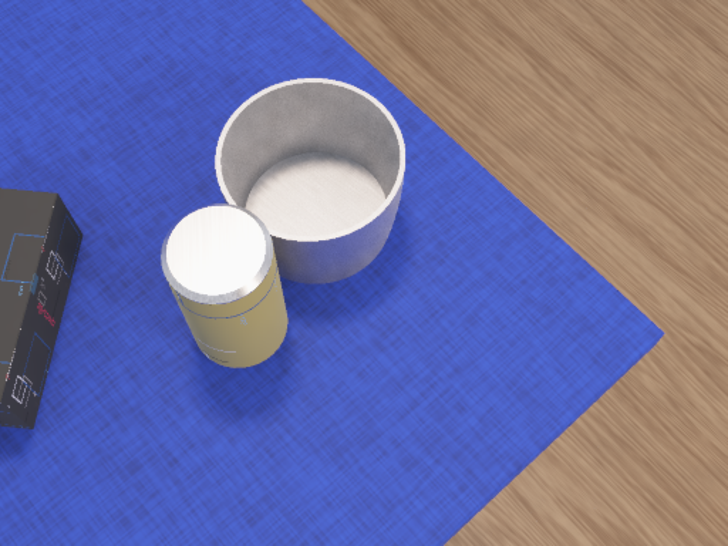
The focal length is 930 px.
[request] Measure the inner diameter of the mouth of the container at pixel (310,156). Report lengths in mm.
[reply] 119
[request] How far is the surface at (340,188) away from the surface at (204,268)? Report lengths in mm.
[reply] 185
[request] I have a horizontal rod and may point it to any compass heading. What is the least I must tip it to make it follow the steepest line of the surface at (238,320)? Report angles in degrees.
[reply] 90
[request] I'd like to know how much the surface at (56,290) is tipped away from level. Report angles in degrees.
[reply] 90
